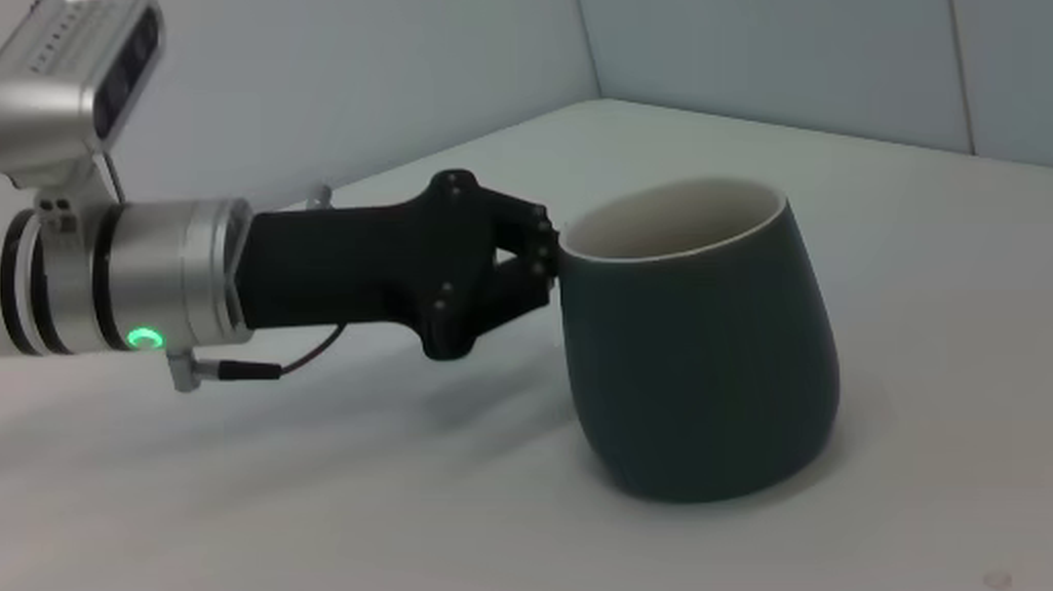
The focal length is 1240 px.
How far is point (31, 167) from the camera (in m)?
0.448
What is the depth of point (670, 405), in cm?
41.7
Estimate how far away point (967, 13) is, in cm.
66.1
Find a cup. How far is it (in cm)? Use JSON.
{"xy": [700, 345], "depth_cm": 41.3}
